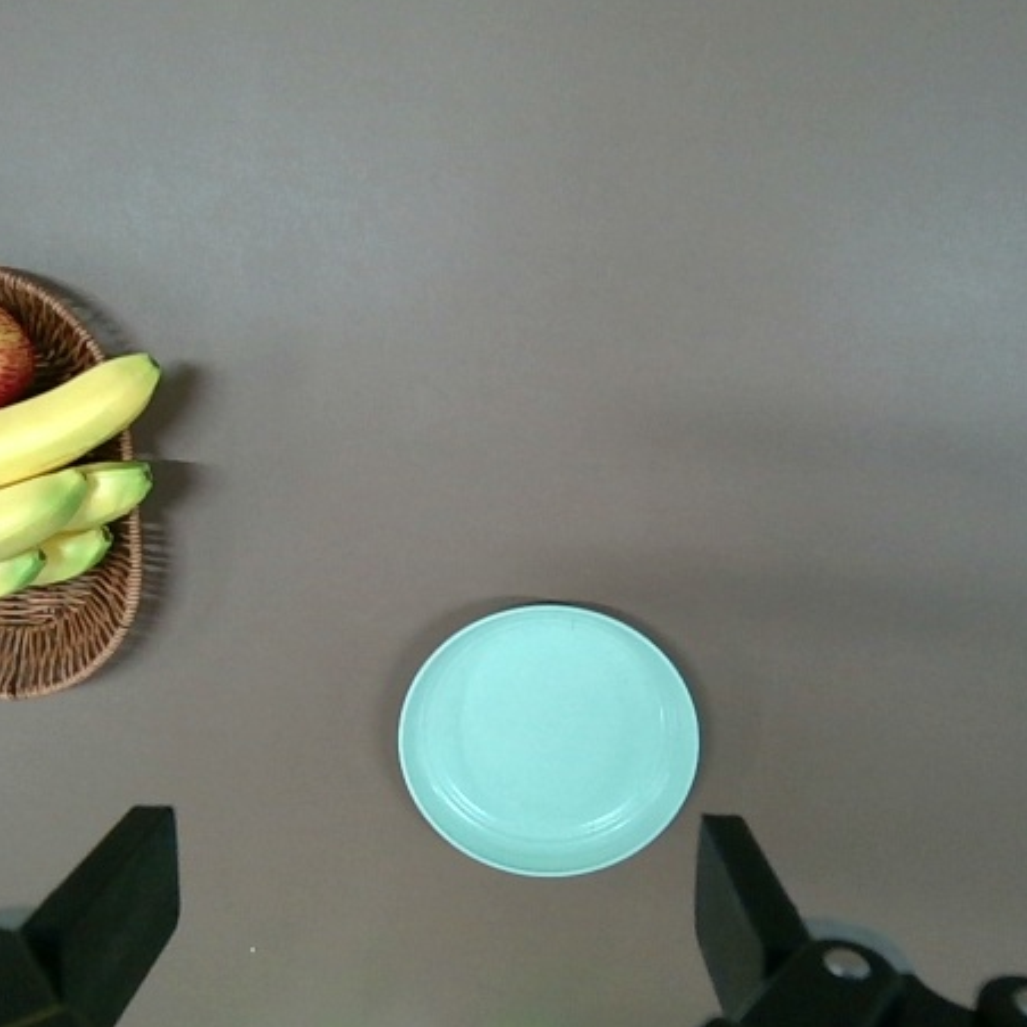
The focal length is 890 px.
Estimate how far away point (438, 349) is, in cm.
55.1
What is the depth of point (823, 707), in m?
0.598
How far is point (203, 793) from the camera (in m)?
0.636
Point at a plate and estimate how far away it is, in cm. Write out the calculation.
Location: (545, 741)
Endpoints: (448, 841), (650, 639)
Apparent span = √((650 - 448)² + (841 - 639)²) = 286 px
Actual span ≈ 20.2 cm
Depth = focal length · actual span / apparent span = 890 · 20.2 / 286 = 62.9 cm
